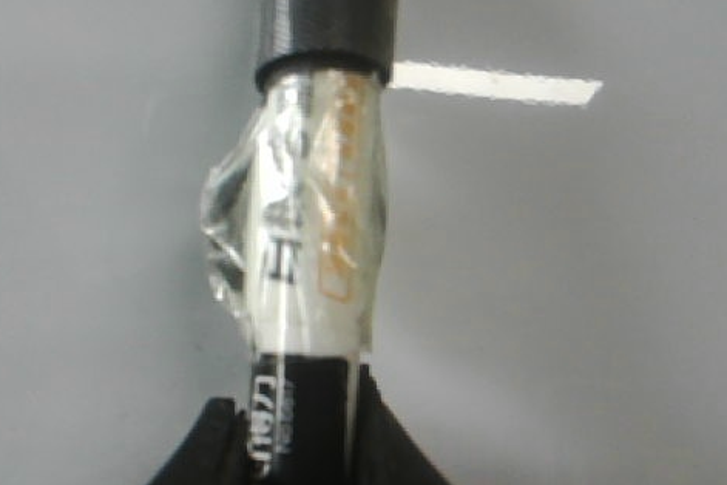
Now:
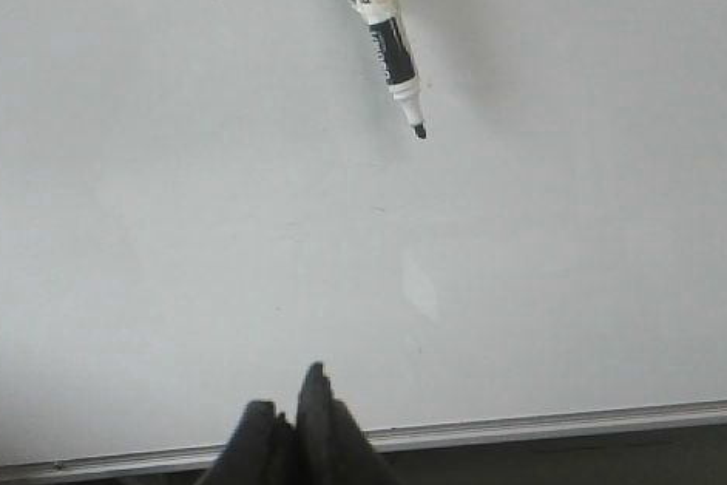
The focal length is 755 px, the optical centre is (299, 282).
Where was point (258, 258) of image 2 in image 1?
out of view
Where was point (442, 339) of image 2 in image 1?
out of view
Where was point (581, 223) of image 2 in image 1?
out of view
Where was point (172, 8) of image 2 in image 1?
out of view
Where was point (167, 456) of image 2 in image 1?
out of view
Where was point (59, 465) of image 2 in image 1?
out of view
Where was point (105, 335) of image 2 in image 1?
out of view
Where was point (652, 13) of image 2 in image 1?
out of view
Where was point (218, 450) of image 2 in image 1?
out of view
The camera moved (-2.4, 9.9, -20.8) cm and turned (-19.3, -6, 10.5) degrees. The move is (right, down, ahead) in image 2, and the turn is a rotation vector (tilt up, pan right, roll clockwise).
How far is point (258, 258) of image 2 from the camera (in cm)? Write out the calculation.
Same point in image 1: out of view, so can't triangulate
Estimated depth ≈ 42.1 cm
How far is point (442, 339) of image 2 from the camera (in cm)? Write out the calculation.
Same point in image 1: out of view, so can't triangulate
Estimated depth ≈ 44.8 cm
